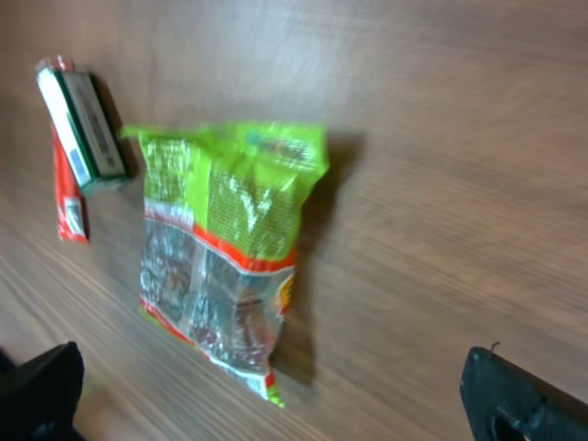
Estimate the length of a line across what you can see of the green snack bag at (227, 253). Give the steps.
True size: about 15.4 cm
Endpoints: (224, 126), (231, 376)
Size in pixels = sqrt((231 - 224)^2 + (376 - 126)^2) = 250 px
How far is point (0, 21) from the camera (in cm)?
37.6
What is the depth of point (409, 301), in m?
0.205
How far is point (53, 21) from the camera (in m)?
0.329
